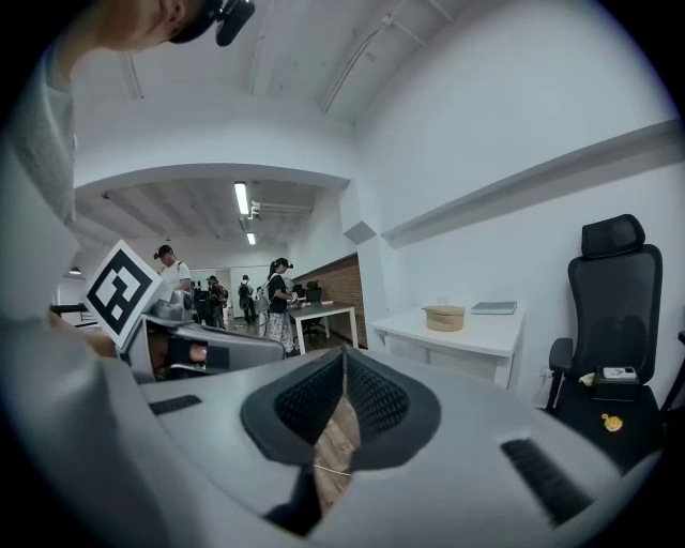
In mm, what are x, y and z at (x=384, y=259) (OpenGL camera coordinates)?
(405, 91, -1532)

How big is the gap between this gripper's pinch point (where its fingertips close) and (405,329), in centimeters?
82.4

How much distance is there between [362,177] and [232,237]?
5956mm

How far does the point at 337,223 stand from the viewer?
2496mm

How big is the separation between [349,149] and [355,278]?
1.733 meters

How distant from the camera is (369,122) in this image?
4.789 feet

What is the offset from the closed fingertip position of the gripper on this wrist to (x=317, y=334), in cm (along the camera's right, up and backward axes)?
(-53.7, -134.4, -316.1)

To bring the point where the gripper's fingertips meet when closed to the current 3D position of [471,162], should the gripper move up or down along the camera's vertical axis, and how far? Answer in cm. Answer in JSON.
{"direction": "up", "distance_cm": 68.9}

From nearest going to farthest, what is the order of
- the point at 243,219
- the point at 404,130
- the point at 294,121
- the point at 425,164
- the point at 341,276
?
the point at 425,164, the point at 404,130, the point at 294,121, the point at 341,276, the point at 243,219

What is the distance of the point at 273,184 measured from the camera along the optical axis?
2.898 m

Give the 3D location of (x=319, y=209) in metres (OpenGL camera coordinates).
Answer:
(-0.484, 1.233, -3.200)

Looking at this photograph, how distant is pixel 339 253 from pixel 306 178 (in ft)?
4.020

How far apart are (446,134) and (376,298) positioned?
151.1 cm

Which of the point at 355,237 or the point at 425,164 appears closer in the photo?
the point at 425,164

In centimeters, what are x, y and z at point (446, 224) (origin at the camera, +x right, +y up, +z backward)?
(77.8, 33.5, -106.6)

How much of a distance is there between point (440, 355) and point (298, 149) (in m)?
2.347

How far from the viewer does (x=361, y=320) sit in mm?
2280

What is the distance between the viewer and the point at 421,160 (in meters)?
1.020

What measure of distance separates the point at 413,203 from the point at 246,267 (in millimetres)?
6082

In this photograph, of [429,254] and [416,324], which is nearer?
[416,324]

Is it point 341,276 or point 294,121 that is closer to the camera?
point 294,121

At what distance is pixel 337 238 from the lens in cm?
251.8

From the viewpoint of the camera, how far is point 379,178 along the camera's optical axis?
4.792 feet

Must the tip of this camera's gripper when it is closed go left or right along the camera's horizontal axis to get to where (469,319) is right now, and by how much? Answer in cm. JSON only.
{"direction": "right", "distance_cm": 69.8}

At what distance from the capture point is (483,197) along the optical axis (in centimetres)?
79.1

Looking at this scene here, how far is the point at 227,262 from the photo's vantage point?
534.4cm

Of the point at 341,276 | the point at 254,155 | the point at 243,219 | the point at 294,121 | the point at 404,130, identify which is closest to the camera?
the point at 404,130
